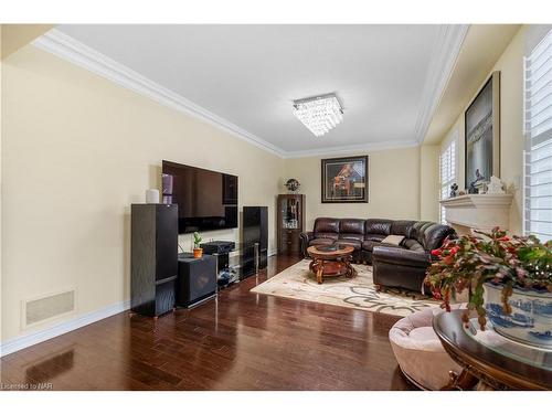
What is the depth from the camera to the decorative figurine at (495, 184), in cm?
210.7
